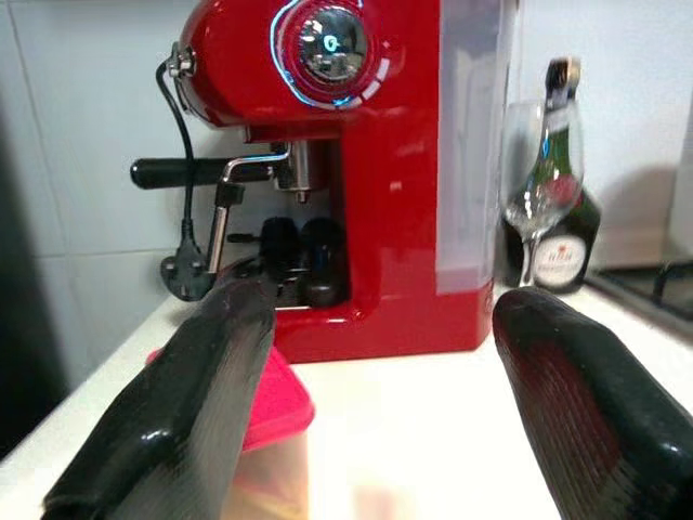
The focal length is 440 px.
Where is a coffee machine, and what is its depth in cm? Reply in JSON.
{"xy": [374, 98], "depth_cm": 30.6}
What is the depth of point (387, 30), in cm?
29.2
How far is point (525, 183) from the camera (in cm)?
47.6
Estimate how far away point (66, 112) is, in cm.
52.4
